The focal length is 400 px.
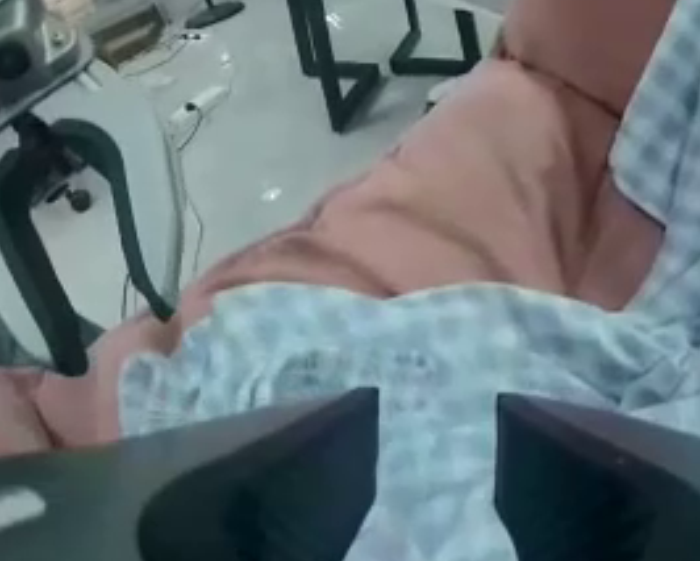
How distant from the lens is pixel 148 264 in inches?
6.27

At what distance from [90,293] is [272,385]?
3.243 ft

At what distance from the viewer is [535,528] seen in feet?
0.315

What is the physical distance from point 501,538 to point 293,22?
1.451 m

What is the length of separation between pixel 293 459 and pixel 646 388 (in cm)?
17.2

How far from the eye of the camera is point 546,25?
0.199m

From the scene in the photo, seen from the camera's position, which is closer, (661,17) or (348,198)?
(661,17)

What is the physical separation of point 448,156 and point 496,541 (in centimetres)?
22.4

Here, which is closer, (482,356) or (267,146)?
(482,356)

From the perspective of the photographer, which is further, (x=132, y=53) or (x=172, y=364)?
(x=132, y=53)

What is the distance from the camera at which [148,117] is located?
16.6 centimetres

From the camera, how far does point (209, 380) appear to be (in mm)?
224

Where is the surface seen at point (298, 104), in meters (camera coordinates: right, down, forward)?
(-0.185, -0.564, 1.214)

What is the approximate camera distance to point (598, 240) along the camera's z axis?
21.0 centimetres

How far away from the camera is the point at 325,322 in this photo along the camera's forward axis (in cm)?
23.0

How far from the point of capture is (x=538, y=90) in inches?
8.87

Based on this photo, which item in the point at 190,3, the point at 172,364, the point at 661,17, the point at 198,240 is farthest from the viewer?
the point at 190,3

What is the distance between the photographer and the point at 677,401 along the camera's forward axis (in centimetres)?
13.2

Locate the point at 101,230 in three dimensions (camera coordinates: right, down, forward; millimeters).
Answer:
(-738, -118, 1119)

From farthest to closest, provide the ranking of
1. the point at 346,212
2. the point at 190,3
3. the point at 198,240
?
1. the point at 190,3
2. the point at 198,240
3. the point at 346,212

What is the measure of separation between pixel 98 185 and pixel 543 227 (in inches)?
57.19

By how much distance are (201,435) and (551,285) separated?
0.707 ft

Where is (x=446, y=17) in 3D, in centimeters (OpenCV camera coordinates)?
(34.5, -103.7, 129.5)
